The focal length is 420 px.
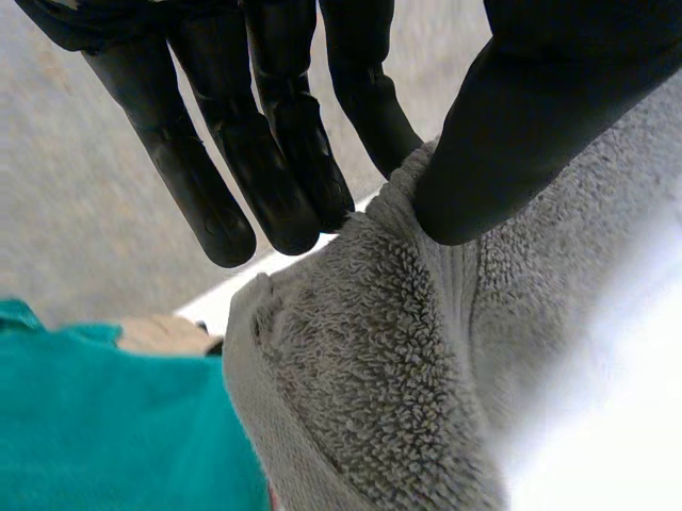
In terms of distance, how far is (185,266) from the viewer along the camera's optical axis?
735 millimetres

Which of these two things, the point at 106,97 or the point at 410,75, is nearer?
the point at 106,97

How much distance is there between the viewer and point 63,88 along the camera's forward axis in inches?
22.07

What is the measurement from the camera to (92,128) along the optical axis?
59.2 centimetres

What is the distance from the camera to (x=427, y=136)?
0.88 metres

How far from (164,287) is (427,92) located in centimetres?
63.0

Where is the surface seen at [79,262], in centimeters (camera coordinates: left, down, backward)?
(41.4, 0.5, -65.4)

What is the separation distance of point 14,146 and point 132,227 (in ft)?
0.60

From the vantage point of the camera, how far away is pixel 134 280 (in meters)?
0.70

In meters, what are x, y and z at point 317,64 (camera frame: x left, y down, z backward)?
(0.043, -0.335, -0.716)

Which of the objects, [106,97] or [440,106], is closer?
[106,97]

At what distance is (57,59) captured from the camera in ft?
1.79

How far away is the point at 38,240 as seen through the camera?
617 mm

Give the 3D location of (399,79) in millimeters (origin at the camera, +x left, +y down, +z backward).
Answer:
(-110, -348, -804)

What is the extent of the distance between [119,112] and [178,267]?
0.26 metres

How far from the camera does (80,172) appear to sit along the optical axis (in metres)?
0.61

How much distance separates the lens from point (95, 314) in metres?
0.70

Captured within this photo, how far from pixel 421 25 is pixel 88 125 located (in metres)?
0.60

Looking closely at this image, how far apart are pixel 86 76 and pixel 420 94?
0.58 meters

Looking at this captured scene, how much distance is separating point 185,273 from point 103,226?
0.15 meters

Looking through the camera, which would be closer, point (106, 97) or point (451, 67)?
point (106, 97)
